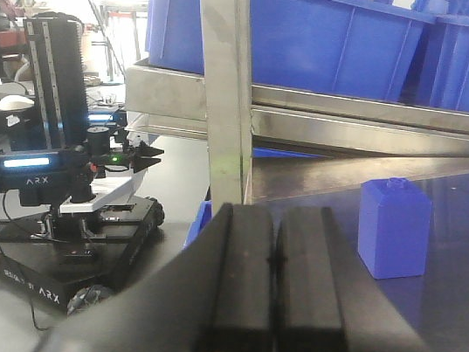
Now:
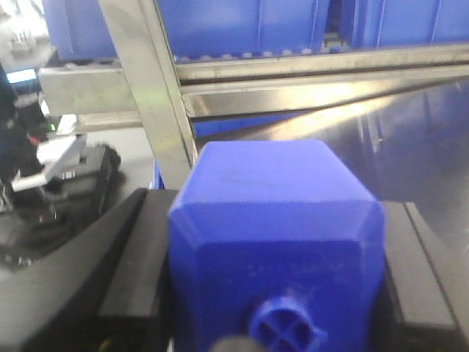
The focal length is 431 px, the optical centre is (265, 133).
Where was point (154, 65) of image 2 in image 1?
[233, 73]
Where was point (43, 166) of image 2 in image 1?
[93, 196]
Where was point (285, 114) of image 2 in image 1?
[349, 155]
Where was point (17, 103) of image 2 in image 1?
[90, 129]
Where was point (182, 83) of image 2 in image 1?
[253, 102]
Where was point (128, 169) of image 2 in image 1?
[168, 229]
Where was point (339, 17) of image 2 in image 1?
[417, 82]
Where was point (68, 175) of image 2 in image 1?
[112, 218]
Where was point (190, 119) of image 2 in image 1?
[254, 137]
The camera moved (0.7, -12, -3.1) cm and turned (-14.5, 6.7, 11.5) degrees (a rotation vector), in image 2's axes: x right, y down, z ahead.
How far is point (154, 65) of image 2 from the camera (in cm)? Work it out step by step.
In image 1: (233, 73)
Lens distortion: small
Without the rotation = (233, 73) rotated by (14.5, -6.7, -11.5) degrees = (154, -33)
Shift in y = -33 - 65 = -98 px
Pixels from centre = -33 - 133 = -166 px
Depth = (focal length * move down - pixels from centre * move ahead) / shift = (431 * (-12) - (-166) * (-3.1)) / (-98) = (-5172 - 514.6) / (-98) = -5686.6 / (-98) = 58.0 cm
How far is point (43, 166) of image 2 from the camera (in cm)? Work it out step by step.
In image 1: (93, 196)
Lens distortion: small
Without the rotation = (93, 196) rotated by (14.5, -6.7, -11.5) degrees = (41, 127)
Shift in y = 127 - 166 = -39 px
Pixels from centre = 127 - 133 = -6 px
Depth = (focal length * move down - pixels from centre * move ahead) / shift = (431 * (-12) - (-6) * (-3.1)) / (-39) = (-5172 - 18.6) / (-39) = -5190.6 / (-39) = 133.1 cm
